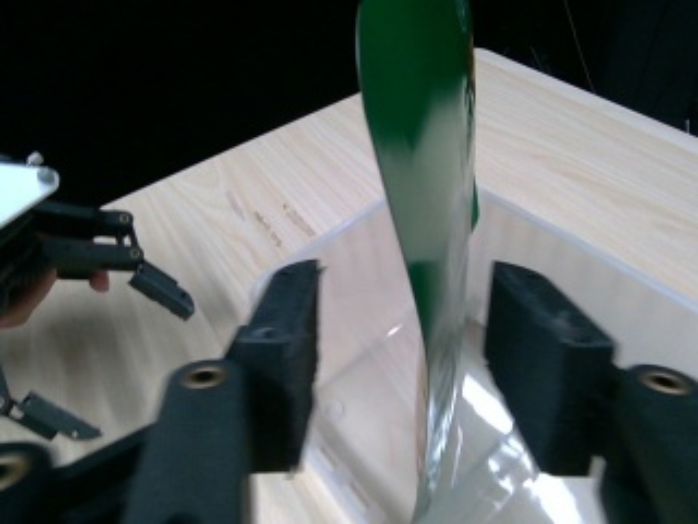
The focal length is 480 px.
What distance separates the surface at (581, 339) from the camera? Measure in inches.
2.8 inches.

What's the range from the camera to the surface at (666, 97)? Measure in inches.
I'd estimate 43.0 inches.

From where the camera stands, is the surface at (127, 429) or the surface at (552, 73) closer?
That's the surface at (127, 429).

